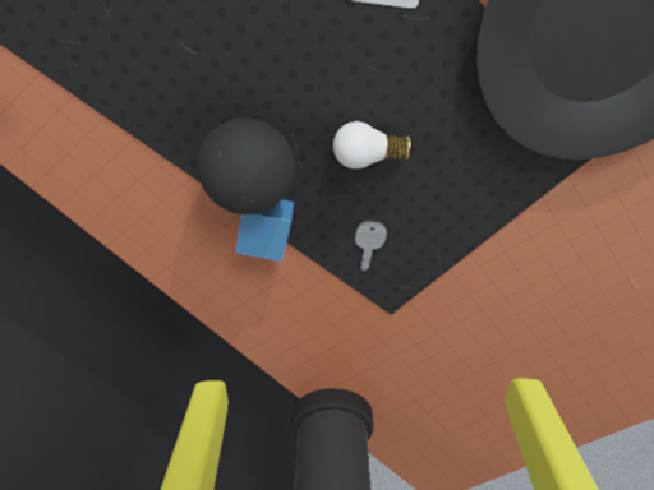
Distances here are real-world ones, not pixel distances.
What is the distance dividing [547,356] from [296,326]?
0.835 feet

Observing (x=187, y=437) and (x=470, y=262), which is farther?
(x=470, y=262)

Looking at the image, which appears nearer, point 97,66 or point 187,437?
point 187,437

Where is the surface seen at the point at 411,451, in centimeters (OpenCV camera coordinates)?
(10.1, 24.6, 60.6)

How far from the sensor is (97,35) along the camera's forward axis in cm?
33.6

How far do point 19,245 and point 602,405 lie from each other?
2.405 feet

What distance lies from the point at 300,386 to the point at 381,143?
0.295m

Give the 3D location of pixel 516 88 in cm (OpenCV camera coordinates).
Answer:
(12.9, -10.6, 34.5)

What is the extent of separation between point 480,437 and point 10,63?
57.9 cm

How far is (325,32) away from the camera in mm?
335

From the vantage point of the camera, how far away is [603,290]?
463mm

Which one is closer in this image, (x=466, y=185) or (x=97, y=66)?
(x=97, y=66)

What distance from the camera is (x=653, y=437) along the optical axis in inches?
70.64

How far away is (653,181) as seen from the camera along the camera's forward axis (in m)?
0.400

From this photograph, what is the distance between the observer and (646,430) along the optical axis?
1.773 meters

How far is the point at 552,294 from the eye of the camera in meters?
0.466

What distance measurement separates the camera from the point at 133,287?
793 millimetres
